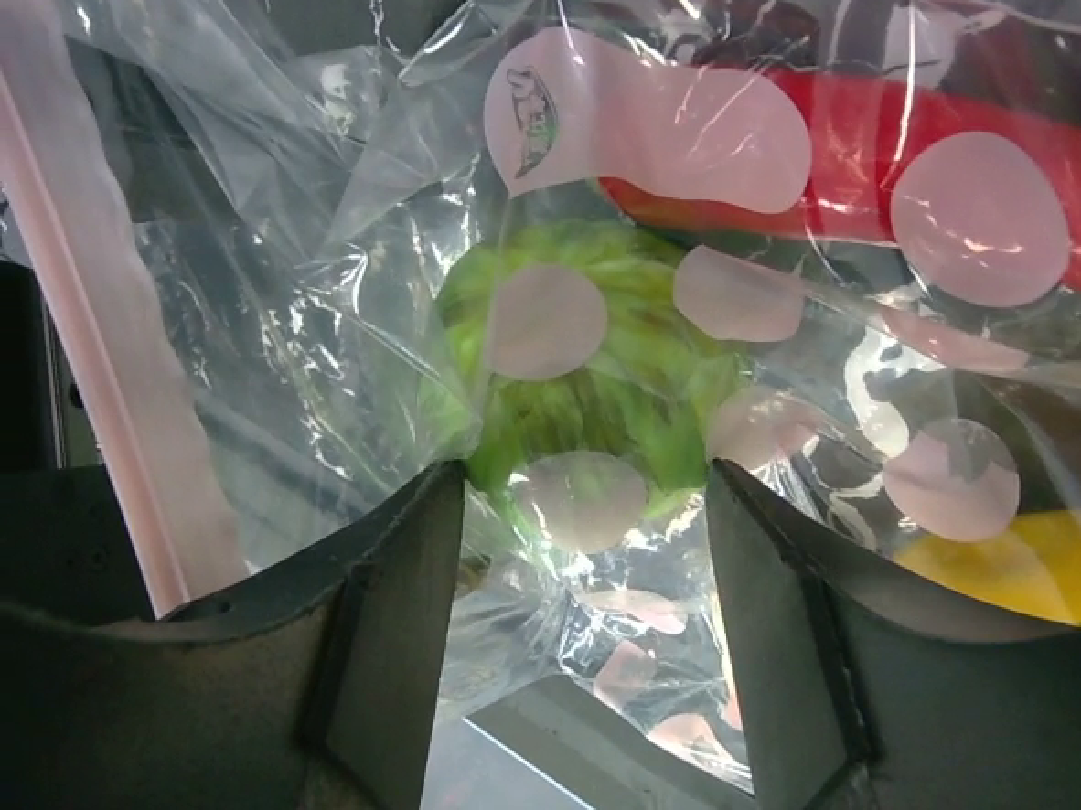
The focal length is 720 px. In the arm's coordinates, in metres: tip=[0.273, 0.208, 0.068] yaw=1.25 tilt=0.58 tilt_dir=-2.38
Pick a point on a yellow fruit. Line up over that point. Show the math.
Yellow fruit: pixel (1058, 567)
Spot straight below the gripper: (584, 472)
Offset right in the image: about 0.088 m
Offset up in the image: about 0.000 m
Image right, in the arm's axes = (cos(yaw), sin(yaw)) = (cos(1.25), sin(1.25)) = (0.315, 0.949)
Image up, in the arm's axes = (-sin(yaw), cos(yaw)) = (-0.949, 0.315)
Move = offset right * image right + offset up * image up = 0.088 * (0.315, 0.949) + 0.000 * (-0.949, 0.315) = (0.028, 0.084) m
Target = tip + move = (0.273, 0.208) + (0.028, 0.084) = (0.301, 0.292) m
Length of the move = sqrt(0.028^2 + 0.084^2) = 0.089 m
Lined up before moving (within 0.02 m)? 0.089 >= 0.02, so no
